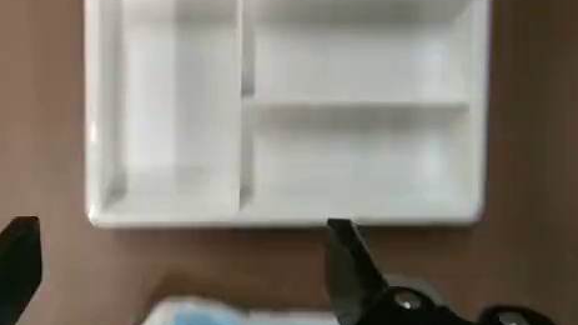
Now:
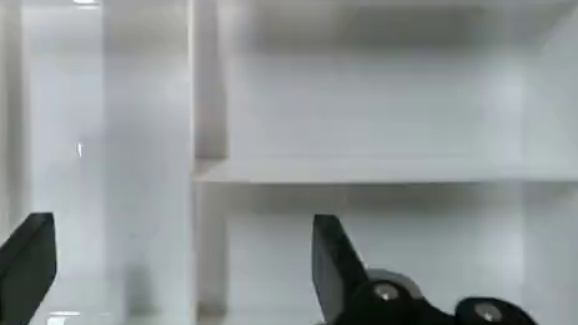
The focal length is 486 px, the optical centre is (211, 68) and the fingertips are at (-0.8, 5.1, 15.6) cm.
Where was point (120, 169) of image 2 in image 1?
[188, 99]
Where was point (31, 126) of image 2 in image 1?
[130, 72]
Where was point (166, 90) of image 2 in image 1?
[219, 49]
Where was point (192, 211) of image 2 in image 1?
[241, 125]
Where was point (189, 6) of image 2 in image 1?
out of view
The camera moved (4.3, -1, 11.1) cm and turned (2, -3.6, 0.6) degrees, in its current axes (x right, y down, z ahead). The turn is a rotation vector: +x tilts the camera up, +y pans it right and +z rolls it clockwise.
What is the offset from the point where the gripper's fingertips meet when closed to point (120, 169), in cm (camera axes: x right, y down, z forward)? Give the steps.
Same point in image 1: (188, 99)
Lens distortion: small
With the camera's turn undone = (188, 99) rotated by (-2, 3.6, -0.6) degrees = (219, 116)
Parallax in x = 219 - 120 = 99 px
Pixels from centre = 219 - 211 = 8 px
Depth = (focal length × move right - pixels from centre × move ahead) / parallax = (486 × 4.3 - 8 × 11.1) / 99 = (2089.8 - 88.8) / 99 = 2001 / 99 = 20.2 cm
Right of the camera = (x - centre x) × depth / focal length = (120 - 211) × 20.2 / 486 = -3.8 cm
Down from the camera = (y - centre y) × depth / focal length = (169 - 68) × 20.2 / 486 = 4.2 cm
Offset = (right, down, depth) - fingertips = (-3.8, 4.2, 20.2) - (-0.8, 5.1, 15.6) = (-3.0, -0.9, 4.6) cm
Would closing now pinch that exact spot? no
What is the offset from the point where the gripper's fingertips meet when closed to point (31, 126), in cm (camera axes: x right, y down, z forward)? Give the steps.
Same point in image 1: (130, 72)
Lens distortion: small
With the camera's turn undone = (130, 72) rotated by (-2, 3.6, -0.6) degrees = (161, 90)
Parallax in x = 161 - 31 = 130 px
Pixels from centre = 161 - 211 = -50 px
Depth = (focal length × move right - pixels from centre × move ahead) / parallax = (486 × 4.3 - (-50) × 11.1) / 130 = (2089.8 - (-555)) / 130 = 2644.8 / 130 = 20.3 cm
Right of the camera = (x - centre x) × depth / focal length = (31 - 211) × 20.3 / 486 = -7.5 cm
Down from the camera = (y - centre y) × depth / focal length = (126 - 68) × 20.3 / 486 = 2.4 cm
Offset = (right, down, depth) - fingertips = (-7.5, 2.4, 20.3) - (-0.8, 5.1, 15.6) = (-6.7, -2.7, 4.7) cm
Would closing now pinch that exact spot? no
